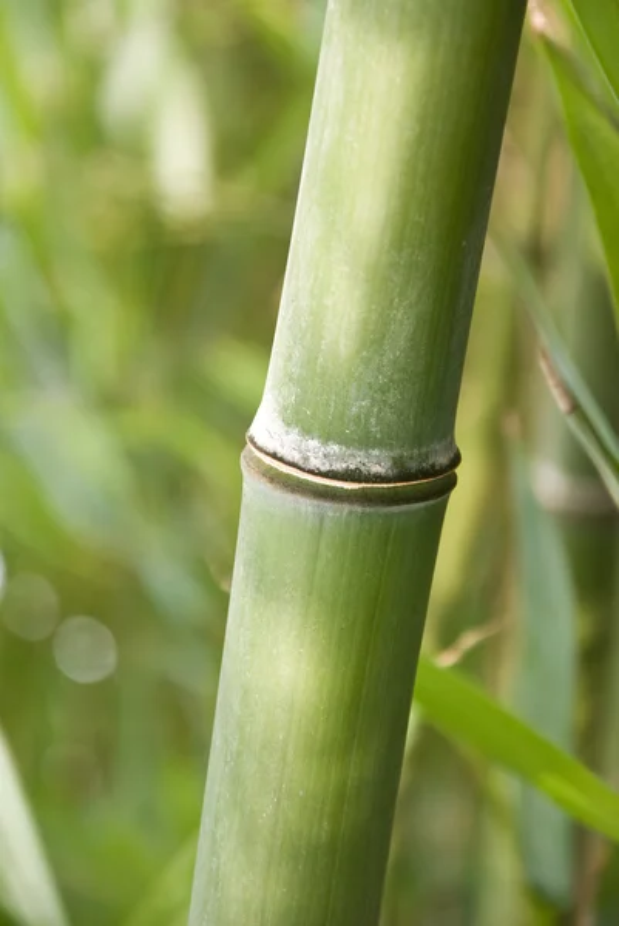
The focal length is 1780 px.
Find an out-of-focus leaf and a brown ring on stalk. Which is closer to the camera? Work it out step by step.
Out-of-focus leaf: at (544, 684), depth ≈ 48.2 cm
Brown ring on stalk: at (346, 486), depth ≈ 31.4 cm
Comparison: 31.4 < 48.2
Closer to the camera: brown ring on stalk
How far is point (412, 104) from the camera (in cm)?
28.9
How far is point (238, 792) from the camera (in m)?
0.347
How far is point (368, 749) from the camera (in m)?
0.337
